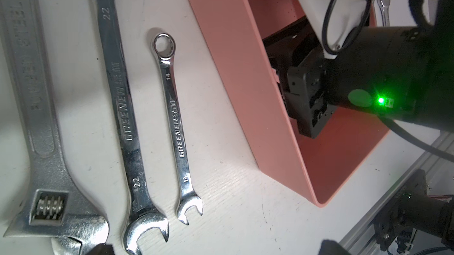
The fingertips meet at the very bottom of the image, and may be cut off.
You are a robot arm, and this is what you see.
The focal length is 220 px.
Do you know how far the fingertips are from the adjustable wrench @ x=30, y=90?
I'd put it at 0.170 m.
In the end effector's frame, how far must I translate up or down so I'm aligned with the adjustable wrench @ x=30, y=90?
Shift 0.041 m up.
